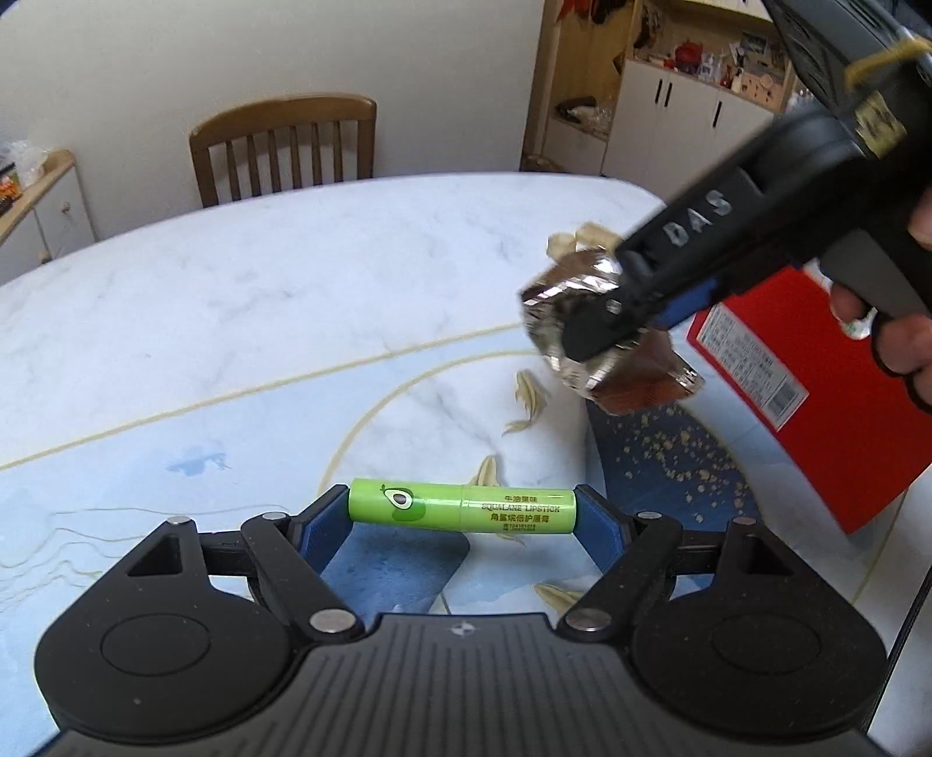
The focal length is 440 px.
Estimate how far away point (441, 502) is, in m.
0.140
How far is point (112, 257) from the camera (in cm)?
33.3
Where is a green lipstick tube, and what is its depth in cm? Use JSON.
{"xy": [393, 503], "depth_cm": 14.0}
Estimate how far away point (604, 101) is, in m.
2.315
